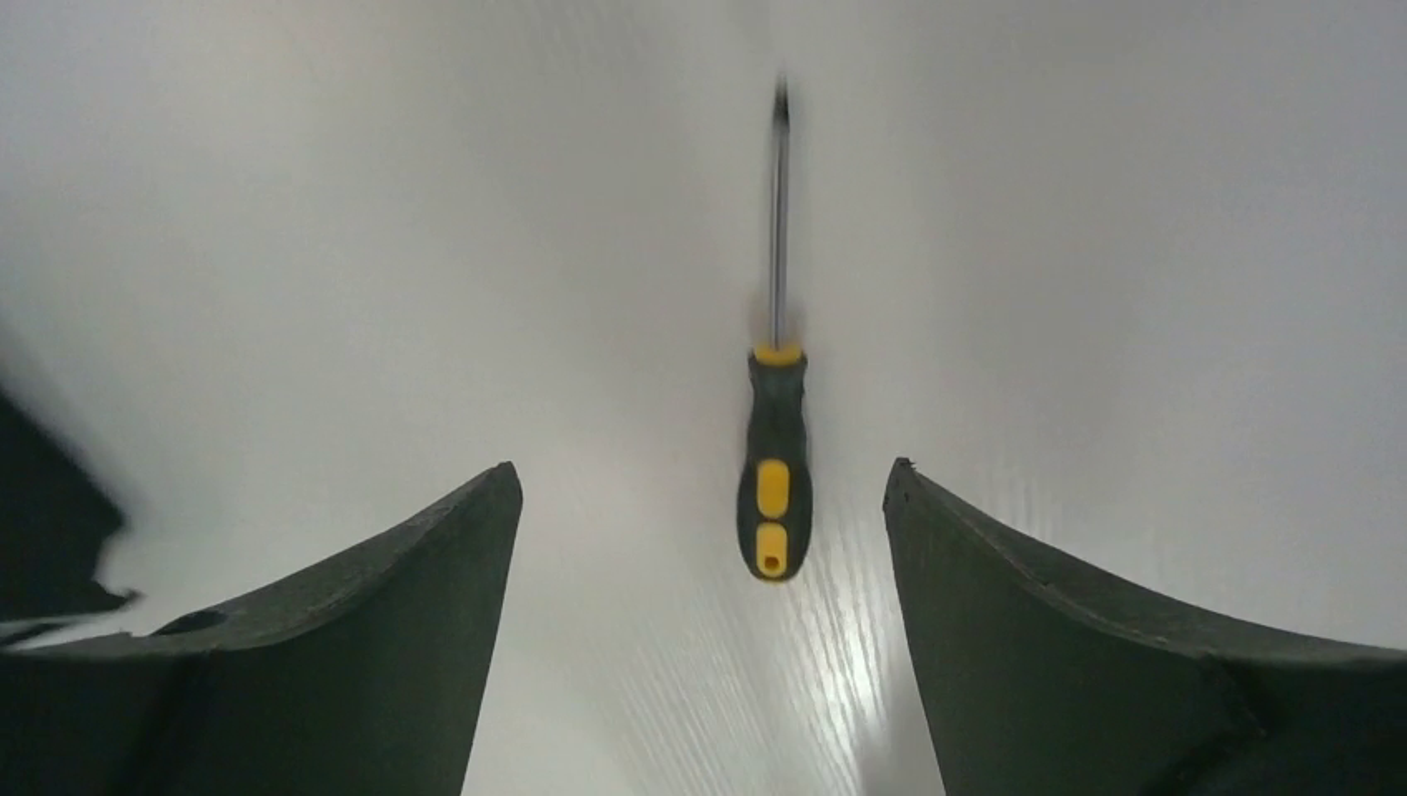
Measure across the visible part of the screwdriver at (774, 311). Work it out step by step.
Actual size: about 15.0 cm
Endpoints: (774, 103), (774, 581)
Size in the image = 581 - 103 = 478 px
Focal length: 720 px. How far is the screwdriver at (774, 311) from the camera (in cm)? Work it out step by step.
Depth = focal length * actual size / size in the image = 720 * 15.0 / 478 = 22.6 cm
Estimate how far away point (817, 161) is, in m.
0.196
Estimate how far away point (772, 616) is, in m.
0.284
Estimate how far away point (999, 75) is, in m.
0.179
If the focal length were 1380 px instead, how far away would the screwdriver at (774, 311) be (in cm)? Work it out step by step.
Depth = focal length * actual size / size in the image = 1380 * 15.0 / 478 = 43.3 cm
